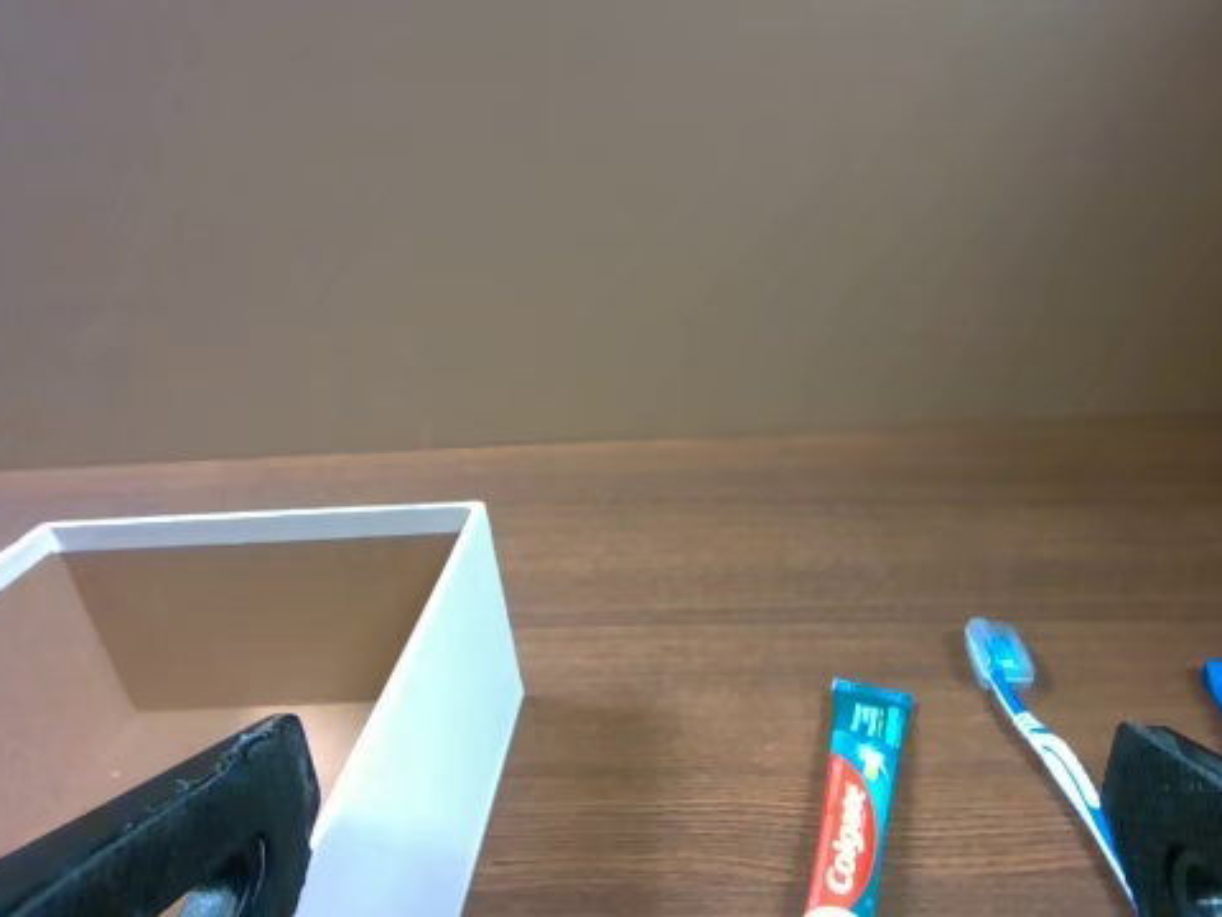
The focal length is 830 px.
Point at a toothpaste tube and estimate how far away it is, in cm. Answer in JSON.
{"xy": [871, 709], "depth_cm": 34.7}
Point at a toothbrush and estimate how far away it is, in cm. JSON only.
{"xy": [1001, 661], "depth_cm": 37.2}
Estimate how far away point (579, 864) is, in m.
0.296
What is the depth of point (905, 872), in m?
0.289
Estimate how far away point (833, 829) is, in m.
0.285
